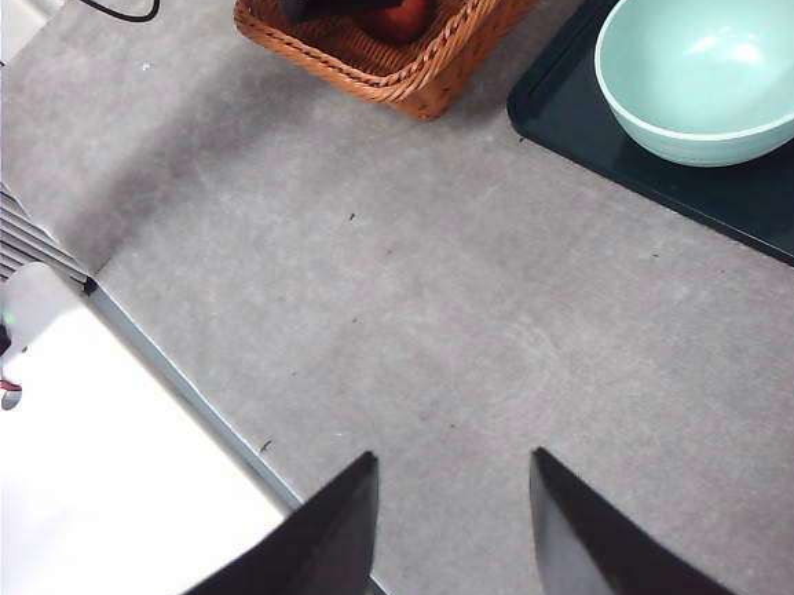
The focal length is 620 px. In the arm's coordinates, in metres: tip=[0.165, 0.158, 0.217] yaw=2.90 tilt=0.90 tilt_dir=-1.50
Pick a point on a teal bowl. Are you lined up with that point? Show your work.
Teal bowl: pixel (710, 79)
Where the gripper would land if it went straight down: (604, 568)
Gap right in the picture ≈ 0.090 m
Gap up in the picture ≈ 0.261 m
Picture right, in the arm's axes = (cos(yaw), sin(yaw)) = (cos(2.90), sin(2.90)) = (-0.971, 0.239)
Picture up, in the arm's axes = (-sin(yaw), cos(yaw)) = (-0.239, -0.971)
Move = gap right × picture right + gap up × picture up = 0.090 × (-0.971, 0.239) + 0.261 × (-0.239, -0.971) = (-0.150, -0.232) m
Goal = tip + move = (0.165, 0.158) + (-0.150, -0.232) = (0.015, -0.074) m
Distance to move = √((-0.150)² + (-0.232)²) = 0.276 m
Lined up (within 0.02 m)? 0.276 ≥ 0.02, so no
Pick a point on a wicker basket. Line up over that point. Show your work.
Wicker basket: pixel (420, 76)
Where the gripper would land if it went straight down: (604, 568)
Gap right in the picture ≈ -0.067 m
Gap up in the picture ≈ 0.260 m
Picture right, in the arm's axes = (cos(yaw), sin(yaw)) = (cos(2.90), sin(2.90)) = (-0.971, 0.239)
Picture up, in the arm's axes = (-sin(yaw), cos(yaw)) = (-0.239, -0.971)
Move = gap right × picture right + gap up × picture up = -0.067 × (-0.971, 0.239) + 0.260 × (-0.239, -0.971) = (0.003, -0.268) m
Goal = tip + move = (0.165, 0.158) + (0.003, -0.268) = (0.168, -0.110) m
Distance to move = √(0.003² + (-0.268)²) = 0.268 m
Lined up before the move (within 0.02 m)? 0.268 ≥ 0.02, so no
